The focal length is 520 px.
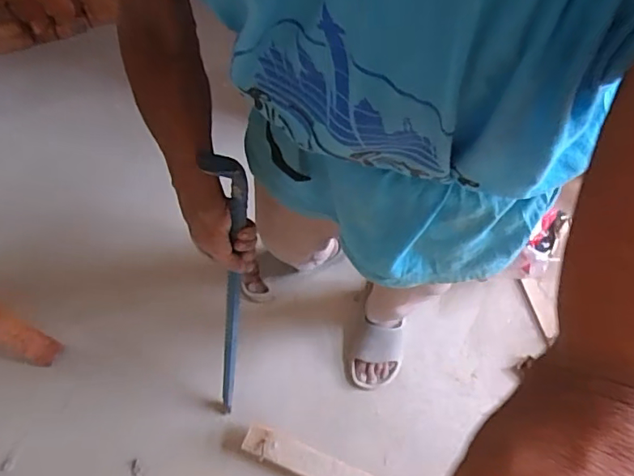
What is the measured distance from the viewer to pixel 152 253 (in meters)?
1.533

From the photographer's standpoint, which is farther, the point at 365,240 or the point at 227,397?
the point at 227,397

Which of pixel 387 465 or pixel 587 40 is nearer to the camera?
pixel 587 40

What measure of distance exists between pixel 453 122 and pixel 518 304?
3.614 ft

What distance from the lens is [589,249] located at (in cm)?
21.4

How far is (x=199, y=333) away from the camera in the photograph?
1431mm

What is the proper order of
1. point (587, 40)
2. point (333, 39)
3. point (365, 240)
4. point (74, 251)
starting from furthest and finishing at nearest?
point (74, 251)
point (365, 240)
point (333, 39)
point (587, 40)

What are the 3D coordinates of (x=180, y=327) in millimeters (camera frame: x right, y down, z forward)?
(-369, 242, 1430)

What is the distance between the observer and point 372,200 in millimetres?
468

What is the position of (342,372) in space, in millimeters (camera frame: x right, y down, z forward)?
(60, 308, 1202)

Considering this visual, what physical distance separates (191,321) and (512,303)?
2.767 feet

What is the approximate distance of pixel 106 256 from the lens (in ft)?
4.910

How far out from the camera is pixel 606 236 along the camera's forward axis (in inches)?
8.12

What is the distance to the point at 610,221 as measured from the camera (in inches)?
8.05

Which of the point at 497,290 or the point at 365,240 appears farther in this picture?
the point at 497,290

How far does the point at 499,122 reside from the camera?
25.1cm

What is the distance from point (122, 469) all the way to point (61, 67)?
4.086 ft

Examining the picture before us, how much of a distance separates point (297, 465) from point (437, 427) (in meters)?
0.320

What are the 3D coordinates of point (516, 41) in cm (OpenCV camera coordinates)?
(7.8, -7.7, 20.0)

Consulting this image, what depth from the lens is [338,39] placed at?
25.0cm

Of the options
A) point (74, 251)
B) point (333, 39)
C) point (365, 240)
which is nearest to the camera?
point (333, 39)

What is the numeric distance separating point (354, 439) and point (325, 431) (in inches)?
2.52

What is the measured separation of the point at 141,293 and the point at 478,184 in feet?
4.149
